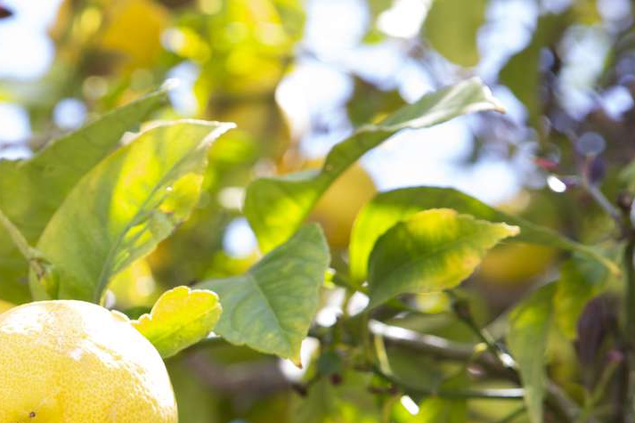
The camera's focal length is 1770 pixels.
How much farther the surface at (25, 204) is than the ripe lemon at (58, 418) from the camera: 9.0 cm.
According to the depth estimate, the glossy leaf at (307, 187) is 55.3 cm from the camera.
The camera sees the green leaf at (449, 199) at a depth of 54.4 cm.
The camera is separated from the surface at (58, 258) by 51.1 cm.
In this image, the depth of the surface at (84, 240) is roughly 51.3 cm.
